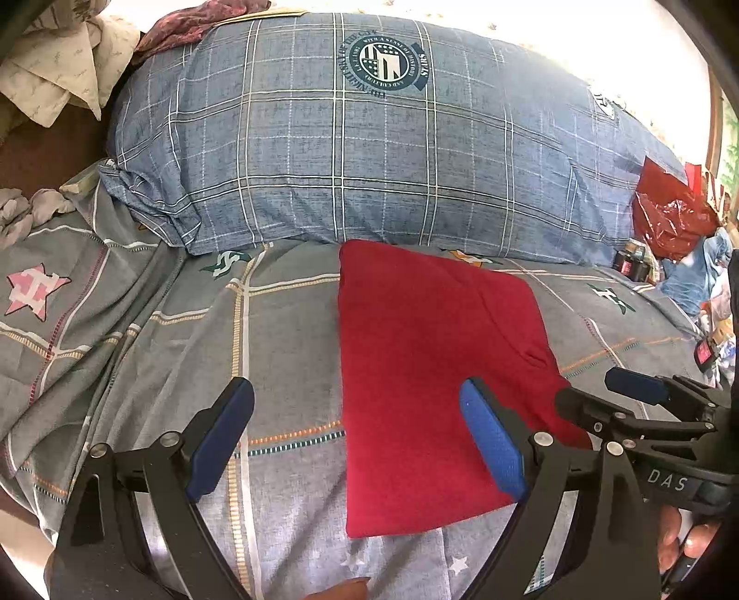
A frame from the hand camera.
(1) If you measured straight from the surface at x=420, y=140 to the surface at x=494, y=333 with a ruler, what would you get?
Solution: The distance is about 349 mm.
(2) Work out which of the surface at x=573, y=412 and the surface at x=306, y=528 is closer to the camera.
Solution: Going with the surface at x=573, y=412.
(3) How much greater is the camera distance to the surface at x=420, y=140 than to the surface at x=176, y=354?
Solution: About 154 mm.
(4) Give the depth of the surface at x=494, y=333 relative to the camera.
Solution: Depth: 213 mm.
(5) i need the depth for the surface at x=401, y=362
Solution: Maybe 188 mm.
